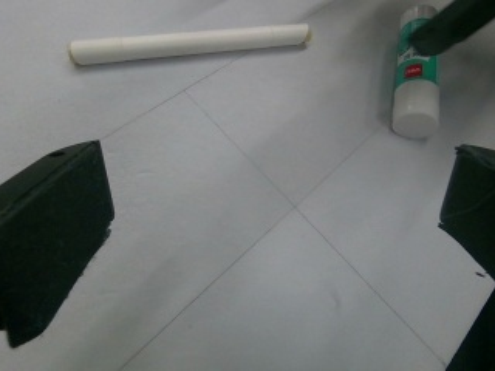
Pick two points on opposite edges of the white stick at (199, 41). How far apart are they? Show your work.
Physical size ≈ 14.5 cm
Edges: (70, 54), (310, 31)
Apparent size = √((310 − 70)² + (54 − 31)²) = 241 px
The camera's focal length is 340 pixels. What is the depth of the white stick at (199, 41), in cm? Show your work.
Distance = focal length × physical size / apparent size = 340 × 14.5 / 241 = 20.5 cm
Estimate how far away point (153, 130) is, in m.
0.18
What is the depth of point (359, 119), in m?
0.21
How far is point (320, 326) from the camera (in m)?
0.16
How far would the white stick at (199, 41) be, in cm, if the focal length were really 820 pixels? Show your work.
Distance = focal length × physical size / apparent size = 820 × 14.5 / 241 = 49.3 cm
